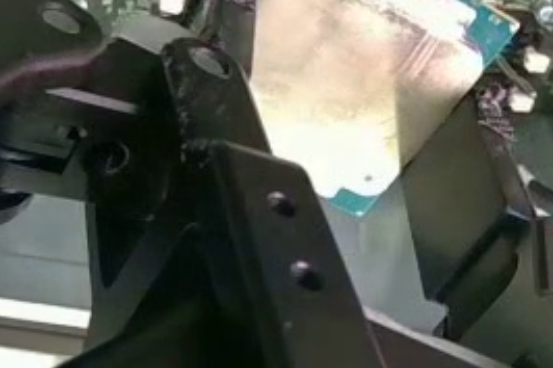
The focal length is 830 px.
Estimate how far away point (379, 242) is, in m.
0.286
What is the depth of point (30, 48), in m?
0.097
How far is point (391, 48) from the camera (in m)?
0.139
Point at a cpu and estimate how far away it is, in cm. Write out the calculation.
Location: (356, 69)
Edges: (256, 10), (441, 122)
Size in pixels = √((441 - 256)² + (122 - 10)²) = 216 px
True size ≈ 3.8 cm
Depth = focal length · true size / size in pixels = 830 · 3.8 / 216 = 14.6 cm
